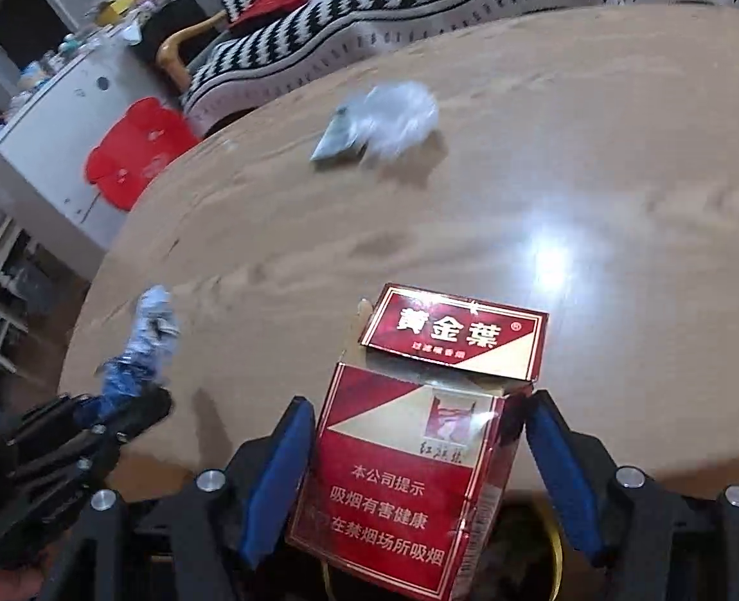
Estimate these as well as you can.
**Please report the distance between the lens and pixel (412,3). A rough figure will do.**
I'd say 69 centimetres.

**Distance of pixel (227,462) from the lens? A rough figure will do.**
Somewhere near 25 centimetres.

**Estimate how far from the lens pixel (458,436) is. A rough figure will do.**
Maybe 10 centimetres.

**What's the range from the camera to pixel (123,197)? A rough figure will do.**
Approximately 93 centimetres.

**Compare pixel (422,159) with pixel (169,109): which one is closer to the camera?**
Pixel (422,159) is nearer the lens.

**How much distance lies between pixel (458,436) and pixel (422,159), point to point? A rough figure will do.**
roughly 26 centimetres

**What's the range from the camera to pixel (187,33)? A rough figure will do.**
Estimated at 97 centimetres.

